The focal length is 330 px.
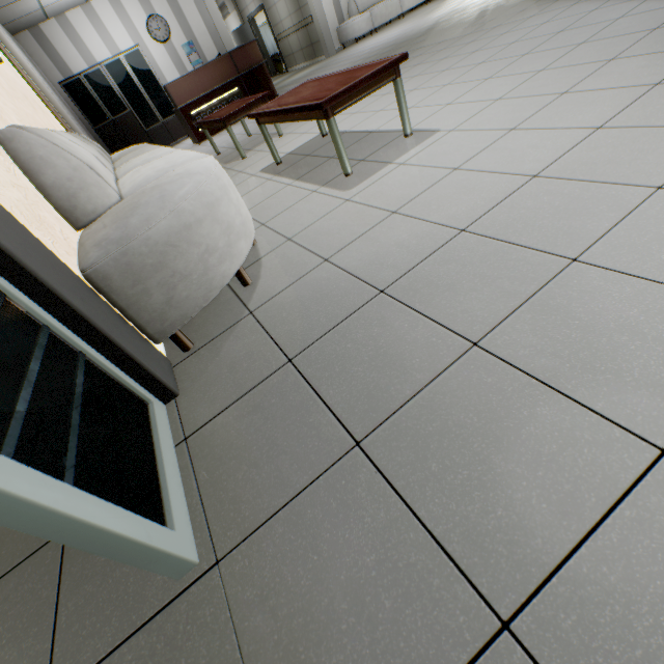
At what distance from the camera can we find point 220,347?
163cm

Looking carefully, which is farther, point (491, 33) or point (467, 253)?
point (491, 33)

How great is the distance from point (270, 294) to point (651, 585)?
5.42ft

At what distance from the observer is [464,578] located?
70cm

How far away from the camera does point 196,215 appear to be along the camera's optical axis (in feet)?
5.07

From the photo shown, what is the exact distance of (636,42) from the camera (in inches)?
92.6

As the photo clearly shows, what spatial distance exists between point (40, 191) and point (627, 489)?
7.94ft

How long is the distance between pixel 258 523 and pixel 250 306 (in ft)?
3.65

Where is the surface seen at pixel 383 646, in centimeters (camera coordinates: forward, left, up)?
(67, -10, -64)

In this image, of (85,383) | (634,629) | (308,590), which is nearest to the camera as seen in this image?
(634,629)

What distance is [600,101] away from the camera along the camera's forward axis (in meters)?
1.94

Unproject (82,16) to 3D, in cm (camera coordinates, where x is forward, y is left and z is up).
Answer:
(816, 614, 777)

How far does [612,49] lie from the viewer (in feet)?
7.95

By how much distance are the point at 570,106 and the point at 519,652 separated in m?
2.68

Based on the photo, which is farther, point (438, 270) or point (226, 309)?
point (226, 309)

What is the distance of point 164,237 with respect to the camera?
1432 millimetres

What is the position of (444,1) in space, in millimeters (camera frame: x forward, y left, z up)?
(9914, -3361, 9868)

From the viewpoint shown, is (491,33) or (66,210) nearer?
(66,210)

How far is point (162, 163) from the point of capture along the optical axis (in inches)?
90.1

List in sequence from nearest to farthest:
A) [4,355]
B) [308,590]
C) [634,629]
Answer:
[634,629] < [308,590] < [4,355]

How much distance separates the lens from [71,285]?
1212 millimetres

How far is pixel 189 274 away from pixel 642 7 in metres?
4.32

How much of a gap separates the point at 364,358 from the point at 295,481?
0.48 meters
